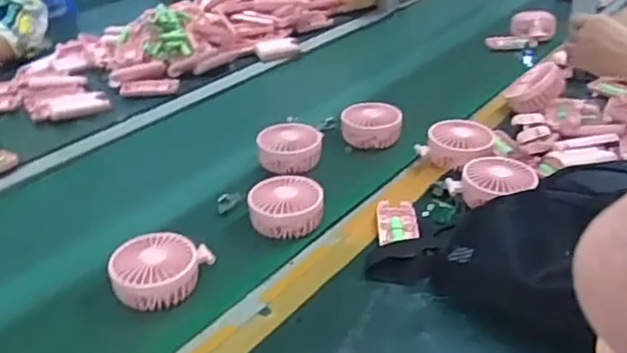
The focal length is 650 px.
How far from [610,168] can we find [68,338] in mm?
597

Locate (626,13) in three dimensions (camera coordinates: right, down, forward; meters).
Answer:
(0.523, -0.272, 1.079)

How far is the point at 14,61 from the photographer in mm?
1215

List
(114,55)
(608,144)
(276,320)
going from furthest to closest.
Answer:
(114,55) → (608,144) → (276,320)

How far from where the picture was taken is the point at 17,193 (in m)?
0.853

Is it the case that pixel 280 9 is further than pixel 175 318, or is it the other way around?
pixel 280 9

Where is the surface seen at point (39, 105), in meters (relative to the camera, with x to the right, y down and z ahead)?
(-0.435, -0.112, 1.043)

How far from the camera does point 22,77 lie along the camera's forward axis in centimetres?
115.5

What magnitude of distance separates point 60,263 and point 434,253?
16.60 inches

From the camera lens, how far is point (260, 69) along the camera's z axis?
3.929ft

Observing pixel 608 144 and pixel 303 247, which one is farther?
pixel 608 144

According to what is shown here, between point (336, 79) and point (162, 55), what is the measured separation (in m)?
0.316

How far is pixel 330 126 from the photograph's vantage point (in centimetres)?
100.2

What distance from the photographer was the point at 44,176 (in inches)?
35.50

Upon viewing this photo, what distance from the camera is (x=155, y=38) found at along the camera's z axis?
1.207 m

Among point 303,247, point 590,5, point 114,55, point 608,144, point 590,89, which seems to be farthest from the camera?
point 590,5

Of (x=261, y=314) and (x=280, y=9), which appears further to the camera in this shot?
(x=280, y=9)

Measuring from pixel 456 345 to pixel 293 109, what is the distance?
22.77 inches

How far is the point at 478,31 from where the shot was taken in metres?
1.382

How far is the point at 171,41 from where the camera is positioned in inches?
47.59

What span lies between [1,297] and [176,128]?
39.3 centimetres

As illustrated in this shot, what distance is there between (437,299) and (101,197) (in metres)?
0.441

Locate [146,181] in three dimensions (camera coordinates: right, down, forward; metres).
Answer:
(-0.224, 0.006, 0.877)
